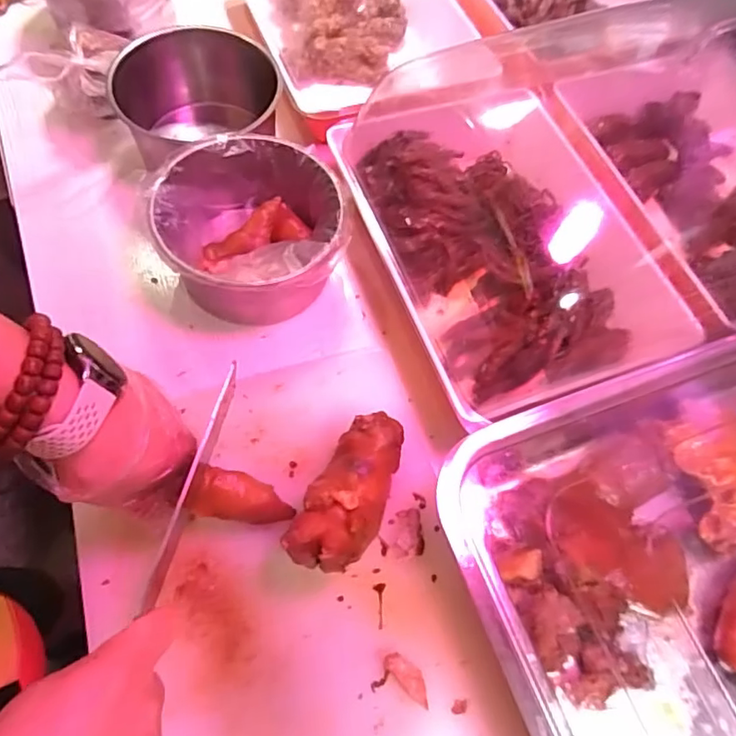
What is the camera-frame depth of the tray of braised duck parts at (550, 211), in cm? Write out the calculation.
Opposite edges: (433, 53), (593, 381)
Actual size across the line of sight ≈ 38.0 cm
Size in pixels = √((593 - 433)² + (381 - 53)²) = 365 px
Focal length ≈ 550 px
Distance from the camera = focal length × actual size / size in pixels = 550 × 38.0 / 365 = 57.3 cm
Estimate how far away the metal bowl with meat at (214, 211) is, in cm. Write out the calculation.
Opposite edges: (148, 230), (348, 230)
Actual size across the line of sight ≈ 19.6 cm
Size in pixels = 348 - 148 = 200 px
Distance from the camera = focal length × actual size / size in pixels = 550 × 19.6 / 200 = 53.9 cm
